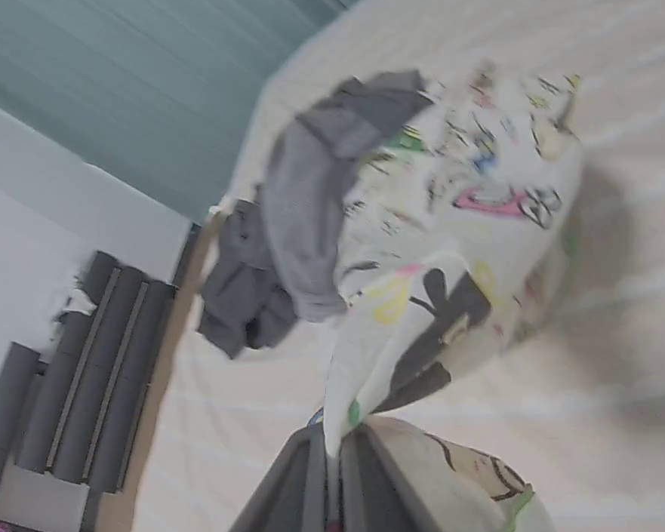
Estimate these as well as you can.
Question: At what distance from the camera does the point at (63, 493) appear?
(a) 1707 millimetres (b) 3029 millimetres
Answer: a

Question: If I'm looking through this camera, how far away is the point at (32, 275)?
(a) 1885 millimetres (b) 3830 millimetres (c) 927 millimetres
Answer: a

Question: which is deeper the point at (297, 231) or the point at (491, 407)
(a) the point at (297, 231) (b) the point at (491, 407)
Answer: a

Question: Please tell me the depth of the point at (17, 34) as seen from the camera.
(a) 664 millimetres (b) 342 millimetres (c) 2508 millimetres (d) 1291 millimetres
Answer: d

Question: Which sits in front relative to the camera, the point at (26, 9) or the point at (220, 290)?
(a) the point at (26, 9) (b) the point at (220, 290)
Answer: b

Question: Measure how far the point at (17, 34) and the point at (297, 231) are from each other.
(a) 1941 millimetres (b) 5938 millimetres (c) 3395 millimetres
Answer: a

